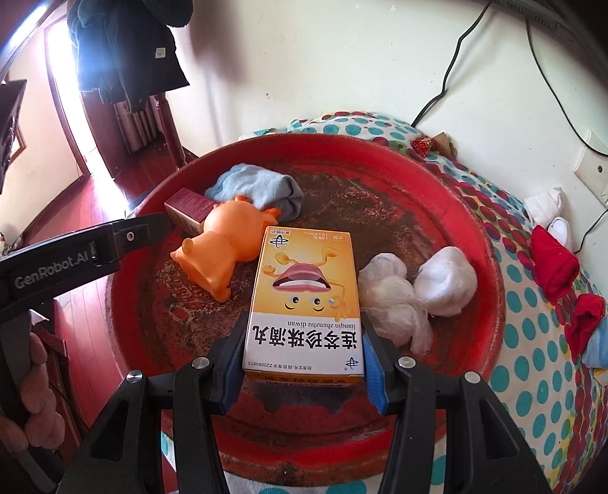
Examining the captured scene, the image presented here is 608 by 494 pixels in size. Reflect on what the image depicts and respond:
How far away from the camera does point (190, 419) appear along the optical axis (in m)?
0.045

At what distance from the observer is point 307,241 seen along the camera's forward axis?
0.434ft

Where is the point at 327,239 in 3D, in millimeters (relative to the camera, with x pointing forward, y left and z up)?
(135, -11, 8)

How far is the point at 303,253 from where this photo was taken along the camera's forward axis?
12.6 centimetres

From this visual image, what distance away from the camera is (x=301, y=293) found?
0.110 meters

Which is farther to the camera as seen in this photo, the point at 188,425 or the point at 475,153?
the point at 475,153

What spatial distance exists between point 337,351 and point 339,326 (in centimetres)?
1.2

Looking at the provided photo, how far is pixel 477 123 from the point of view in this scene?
0.315 metres

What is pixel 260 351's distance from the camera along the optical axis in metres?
0.090

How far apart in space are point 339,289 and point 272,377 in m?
0.054

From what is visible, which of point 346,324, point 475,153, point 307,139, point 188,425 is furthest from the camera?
point 475,153

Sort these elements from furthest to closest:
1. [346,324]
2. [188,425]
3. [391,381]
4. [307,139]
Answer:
[307,139], [346,324], [391,381], [188,425]

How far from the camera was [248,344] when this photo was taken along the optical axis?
3.61 inches

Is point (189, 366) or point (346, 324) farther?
point (346, 324)

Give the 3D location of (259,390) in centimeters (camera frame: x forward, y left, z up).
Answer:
(12.7, 3.2, -8.9)

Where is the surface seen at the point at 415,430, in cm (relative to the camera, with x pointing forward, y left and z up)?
(4.3, -2.9, -4.8)

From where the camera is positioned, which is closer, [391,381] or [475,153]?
[391,381]

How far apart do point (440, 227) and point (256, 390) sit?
21.4 cm

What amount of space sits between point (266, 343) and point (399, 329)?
7.7 centimetres

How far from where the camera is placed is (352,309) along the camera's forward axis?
0.107m

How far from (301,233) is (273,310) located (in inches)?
2.05

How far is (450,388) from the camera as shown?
0.202 feet

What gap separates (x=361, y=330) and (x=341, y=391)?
5.9 cm
